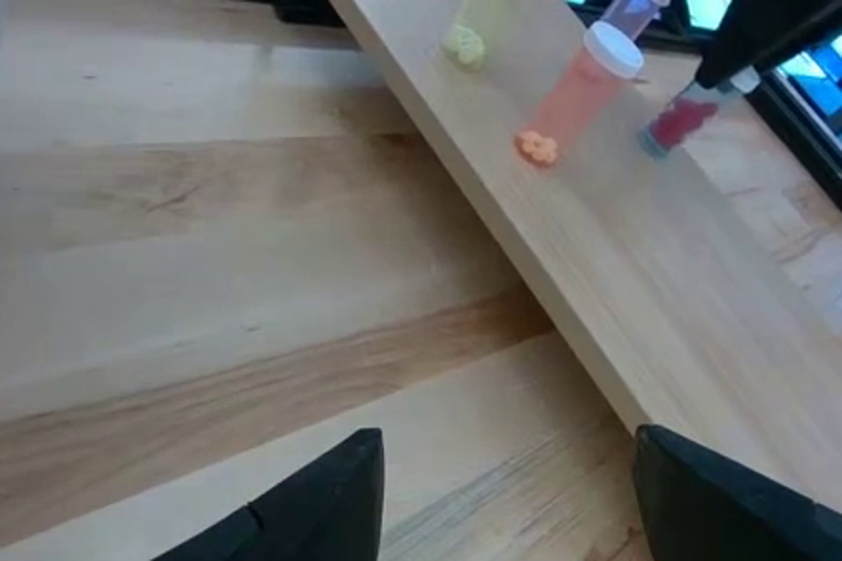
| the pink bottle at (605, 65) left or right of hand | right |
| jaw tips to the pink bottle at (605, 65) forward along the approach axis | 179 mm |
